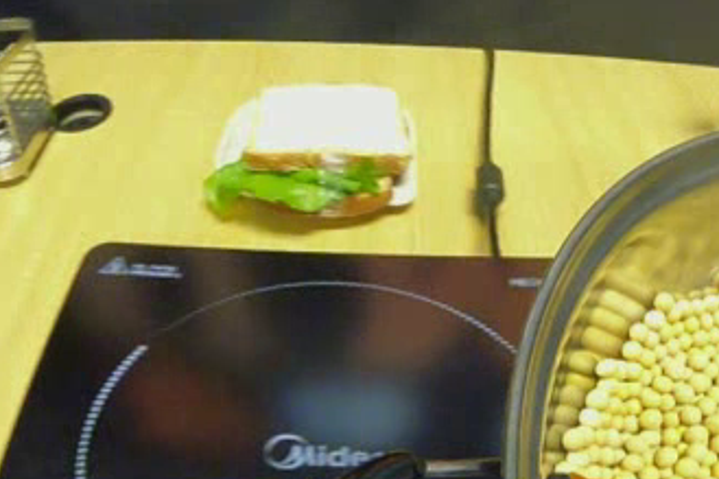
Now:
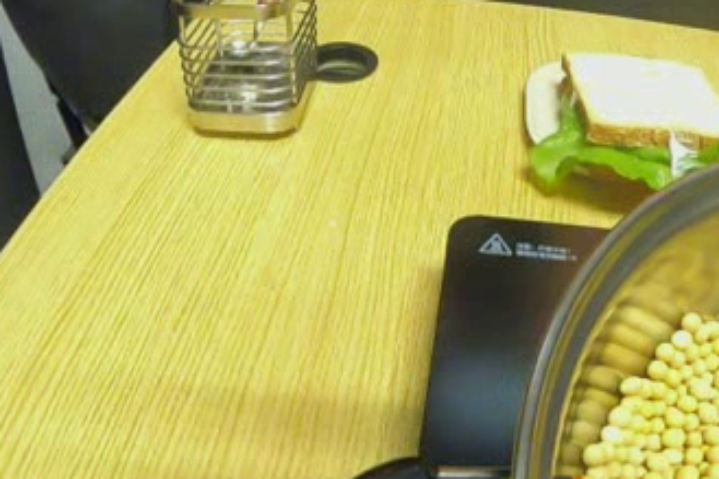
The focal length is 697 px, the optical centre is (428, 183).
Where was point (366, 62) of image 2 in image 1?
[103, 110]
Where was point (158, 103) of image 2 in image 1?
out of view
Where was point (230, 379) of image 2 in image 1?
out of view
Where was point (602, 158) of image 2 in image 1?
[254, 184]
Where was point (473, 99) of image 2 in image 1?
[189, 136]
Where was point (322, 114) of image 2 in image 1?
[52, 161]
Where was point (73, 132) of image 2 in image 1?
out of view
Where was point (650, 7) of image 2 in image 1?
[399, 30]
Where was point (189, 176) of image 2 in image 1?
out of view
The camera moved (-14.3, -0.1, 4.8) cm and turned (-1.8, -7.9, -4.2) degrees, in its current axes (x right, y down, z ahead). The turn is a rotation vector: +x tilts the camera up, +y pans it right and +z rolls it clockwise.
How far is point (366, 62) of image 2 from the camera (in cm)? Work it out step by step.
In image 1: (103, 110)
Lens distortion: too large to triangulate
Depth by eye ~ 53.1 cm
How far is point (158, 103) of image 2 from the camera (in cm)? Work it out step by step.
In image 1: out of view, so can't triangulate
Depth by eye ~ 46.3 cm
